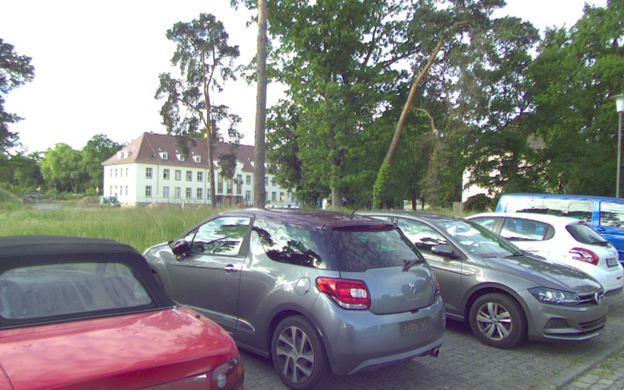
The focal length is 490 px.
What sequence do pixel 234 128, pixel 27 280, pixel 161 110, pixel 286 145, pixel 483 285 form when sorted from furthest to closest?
pixel 286 145, pixel 234 128, pixel 161 110, pixel 483 285, pixel 27 280

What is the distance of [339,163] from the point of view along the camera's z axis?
45.9 meters

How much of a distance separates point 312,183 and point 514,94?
89.4ft

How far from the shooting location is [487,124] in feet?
169

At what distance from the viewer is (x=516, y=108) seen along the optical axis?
188 ft

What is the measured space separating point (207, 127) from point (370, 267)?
50797 millimetres

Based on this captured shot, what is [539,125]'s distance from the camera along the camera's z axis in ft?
170

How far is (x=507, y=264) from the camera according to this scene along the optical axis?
19.4ft

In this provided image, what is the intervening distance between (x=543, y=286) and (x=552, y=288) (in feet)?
0.28

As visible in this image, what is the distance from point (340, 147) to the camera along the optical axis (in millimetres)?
43633

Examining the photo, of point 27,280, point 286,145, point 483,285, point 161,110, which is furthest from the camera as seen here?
point 286,145

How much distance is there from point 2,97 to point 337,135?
29.2 meters

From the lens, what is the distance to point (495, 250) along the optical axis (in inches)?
257

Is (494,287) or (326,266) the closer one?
(326,266)

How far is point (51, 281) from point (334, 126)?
42.4m

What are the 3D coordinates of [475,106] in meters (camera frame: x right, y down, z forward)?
(13.09, -6.84, 41.72)

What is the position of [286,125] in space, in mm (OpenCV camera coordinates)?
(-3833, -9747, 71840)

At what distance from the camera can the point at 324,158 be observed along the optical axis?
47.9 meters

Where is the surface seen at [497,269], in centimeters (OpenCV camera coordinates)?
(212, 83, 590)

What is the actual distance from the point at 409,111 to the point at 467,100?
811 cm

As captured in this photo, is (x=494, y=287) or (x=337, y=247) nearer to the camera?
(x=337, y=247)

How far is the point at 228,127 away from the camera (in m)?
54.5

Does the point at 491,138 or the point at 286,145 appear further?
the point at 286,145
